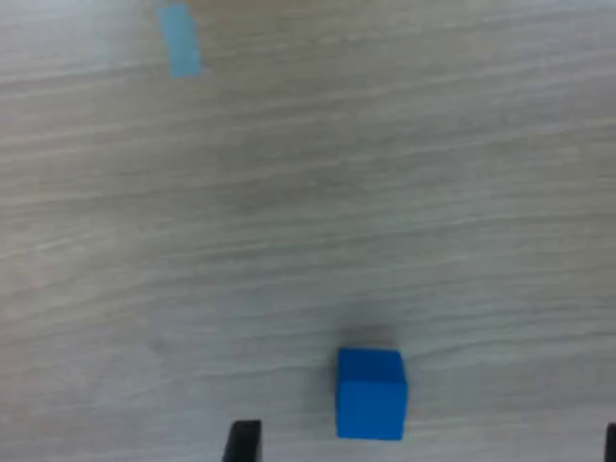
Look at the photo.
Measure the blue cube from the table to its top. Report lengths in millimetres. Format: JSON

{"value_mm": 28}

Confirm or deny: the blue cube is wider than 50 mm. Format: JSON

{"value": false}

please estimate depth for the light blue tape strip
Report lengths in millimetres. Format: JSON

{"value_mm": 203}

